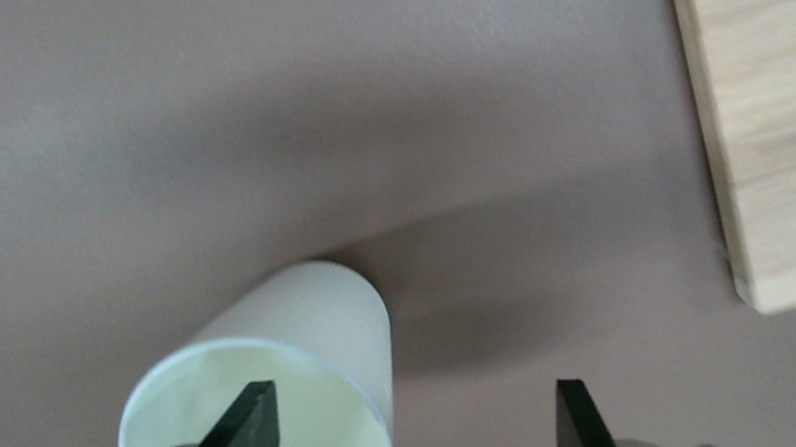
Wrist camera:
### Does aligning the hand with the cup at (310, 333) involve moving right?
no

